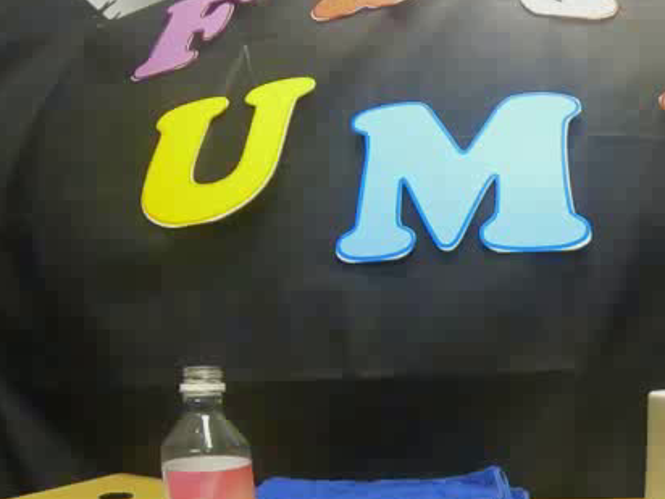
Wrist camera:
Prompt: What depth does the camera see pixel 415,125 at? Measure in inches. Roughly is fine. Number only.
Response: 31

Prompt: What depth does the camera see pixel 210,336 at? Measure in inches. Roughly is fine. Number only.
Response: 30

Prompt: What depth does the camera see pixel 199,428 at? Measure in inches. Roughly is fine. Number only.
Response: 12

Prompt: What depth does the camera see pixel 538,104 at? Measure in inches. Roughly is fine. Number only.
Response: 29

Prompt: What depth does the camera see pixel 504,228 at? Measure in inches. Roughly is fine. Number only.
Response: 27

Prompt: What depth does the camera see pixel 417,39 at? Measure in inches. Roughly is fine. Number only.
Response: 34

